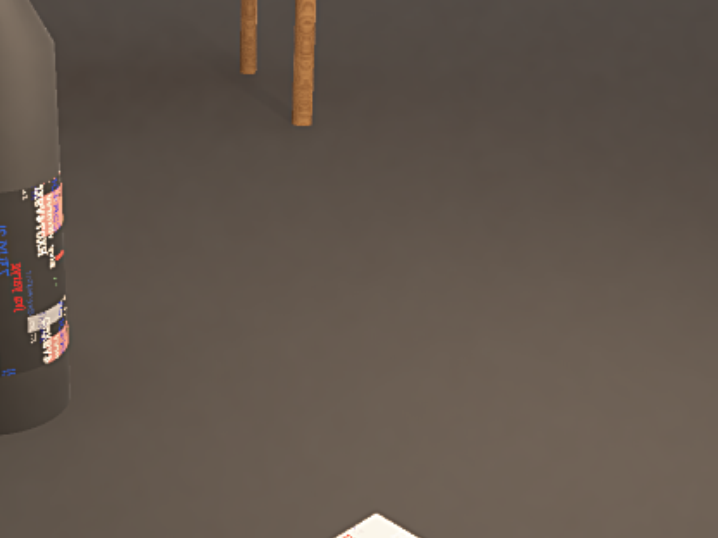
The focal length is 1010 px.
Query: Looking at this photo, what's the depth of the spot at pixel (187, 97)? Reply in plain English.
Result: The camera depth at the spot at pixel (187, 97) is 1.53 m.
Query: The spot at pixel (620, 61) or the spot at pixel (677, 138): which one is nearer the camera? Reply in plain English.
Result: Between the spot at pixel (620, 61) and the spot at pixel (677, 138), the one that comes first in depth is the spot at pixel (677, 138).
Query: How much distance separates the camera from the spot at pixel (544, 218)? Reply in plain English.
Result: The estimated depth of the spot at pixel (544, 218) from the camera is 1.06 m.
